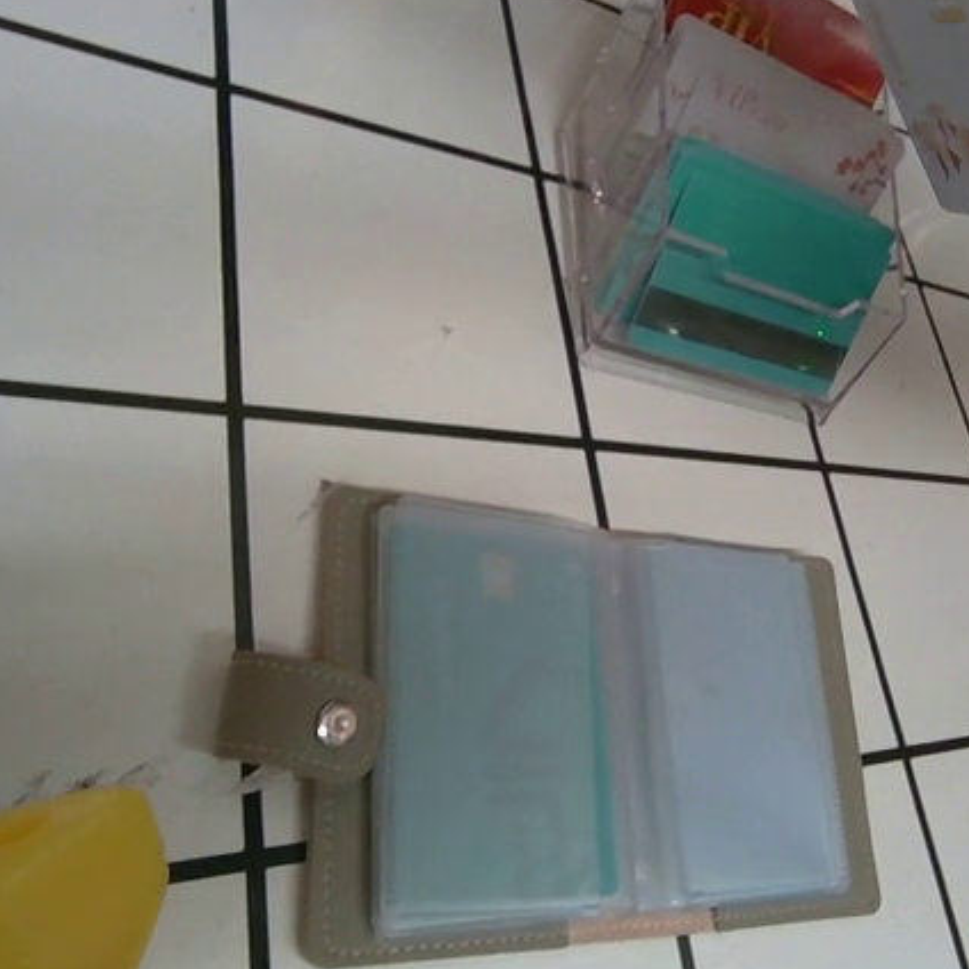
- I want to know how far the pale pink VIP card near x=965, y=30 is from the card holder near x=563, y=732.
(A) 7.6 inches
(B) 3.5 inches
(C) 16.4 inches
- A
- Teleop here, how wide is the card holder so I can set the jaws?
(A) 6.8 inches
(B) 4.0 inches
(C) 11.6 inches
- B
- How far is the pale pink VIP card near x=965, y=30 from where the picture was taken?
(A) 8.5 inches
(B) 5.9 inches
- A
